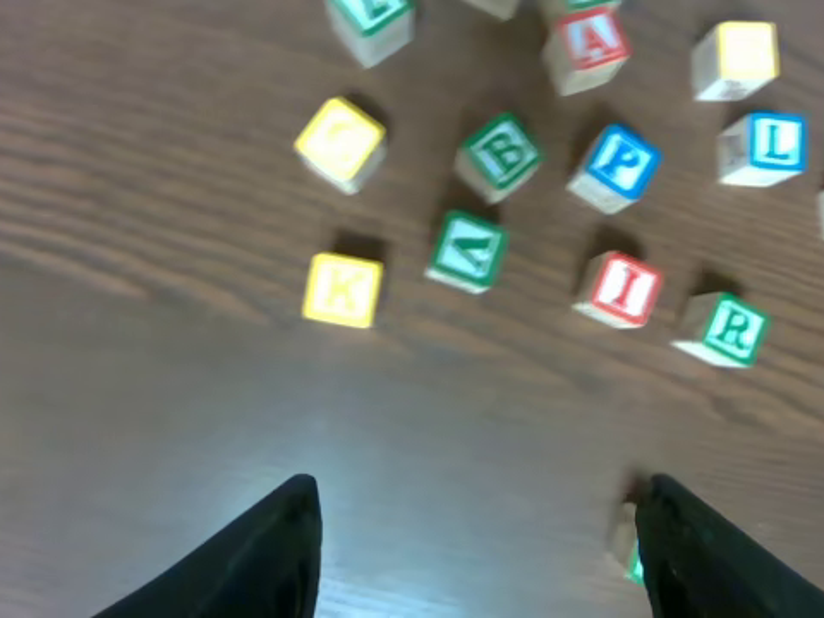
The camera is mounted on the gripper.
The distance from the camera to the red-faced cube seen at column 622, row 282 is 274 mm.
The straight-line distance between the red-faced cube seen at column 622, row 282 and the yellow cube seen at column 344, row 277 is 133 mm.
Measured across, the yellow cube seen at column 344, row 277 comes to 32 mm.
